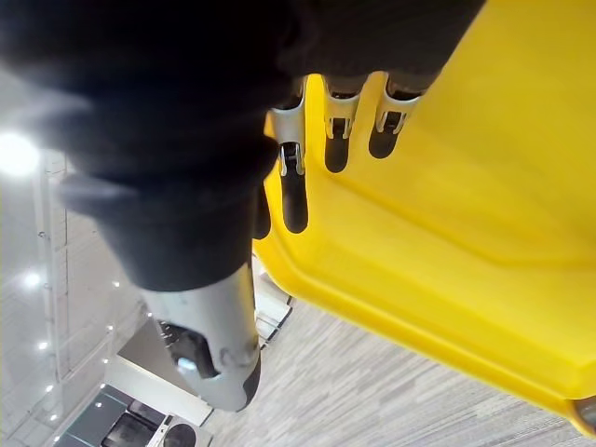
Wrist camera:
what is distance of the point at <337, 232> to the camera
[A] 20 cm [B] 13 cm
A
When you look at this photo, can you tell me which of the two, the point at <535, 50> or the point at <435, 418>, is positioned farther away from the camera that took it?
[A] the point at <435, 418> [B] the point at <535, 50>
A
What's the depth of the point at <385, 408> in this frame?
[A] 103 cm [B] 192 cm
A
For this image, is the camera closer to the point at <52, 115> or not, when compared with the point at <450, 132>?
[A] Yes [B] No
A
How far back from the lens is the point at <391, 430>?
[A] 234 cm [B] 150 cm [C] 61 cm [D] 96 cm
D
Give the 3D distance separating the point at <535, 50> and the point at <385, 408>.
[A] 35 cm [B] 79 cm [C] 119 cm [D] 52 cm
C
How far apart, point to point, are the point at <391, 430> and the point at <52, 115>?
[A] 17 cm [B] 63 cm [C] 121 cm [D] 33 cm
C
